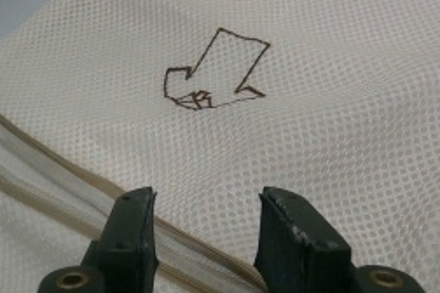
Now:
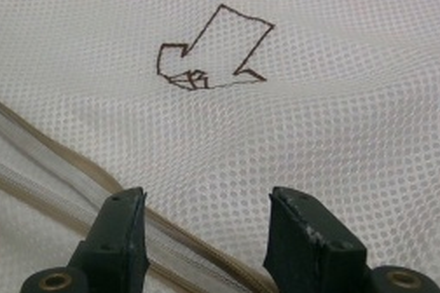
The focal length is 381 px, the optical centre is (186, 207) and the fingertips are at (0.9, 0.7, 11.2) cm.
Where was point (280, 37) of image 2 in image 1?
[276, 54]
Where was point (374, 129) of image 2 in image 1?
[367, 136]
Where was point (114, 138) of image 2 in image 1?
[128, 159]
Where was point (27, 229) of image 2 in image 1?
[54, 242]
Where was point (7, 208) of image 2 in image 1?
[36, 224]
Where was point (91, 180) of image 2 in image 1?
[110, 198]
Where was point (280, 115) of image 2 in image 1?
[278, 128]
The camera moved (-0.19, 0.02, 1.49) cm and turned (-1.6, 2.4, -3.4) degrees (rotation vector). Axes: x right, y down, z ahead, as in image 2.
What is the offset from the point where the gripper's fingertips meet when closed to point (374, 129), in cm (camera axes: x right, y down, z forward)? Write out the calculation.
In image 1: (367, 136)
Lens distortion: small
With the camera's turn undone = (367, 136) rotated by (1.6, -2.4, 3.4) degrees = (353, 137)
Disparity in x = 353 - 374 = -21 px
Pixels from centre = 353 - 186 = 167 px
Depth = (focal length × move right - pixels from centre × move ahead) / disparity = (381 × (-0.19) - 167 × 1.49) / (-21) = (-72.39 - 248.83) / (-21) = -321.22 / (-21) = 15.3 cm
Right of the camera = (x - centre x) × depth / focal length = (374 - 186) × 15.3 / 381 = 7.5 cm
Down from the camera = (y - centre y) × depth / focal length = (129 - 207) × 15.3 / 381 = -3.1 cm
Offset = (right, down, depth) - fingertips = (7.5, -3.1, 15.3) - (0.9, 0.7, 11.2) = (6.6, -3.8, 4.1) cm
Is that point where the fingertips would close? no
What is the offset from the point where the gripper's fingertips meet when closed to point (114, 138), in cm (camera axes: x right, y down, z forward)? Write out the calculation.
In image 1: (128, 159)
Lens distortion: small
With the camera's turn undone = (128, 159) rotated by (1.6, -2.4, 3.4) degrees = (115, 144)
Disparity in y = 144 - 138 = 6 px, too small to triangulate
Estimated depth ≈ 17.6 cm
Right of the camera = (x - centre x) × depth / focal length = (114 - 186) × 17.6 / 381 = -3.3 cm
Down from the camera = (y - centre y) × depth / focal length = (138 - 207) × 17.6 / 381 = -3.2 cm
Offset = (right, down, depth) - fingertips = (-3.3, -3.2, 17.6) - (0.9, 0.7, 11.2) = (-4.2, -3.9, 6.4) cm
Is that point where the fingertips would close? no
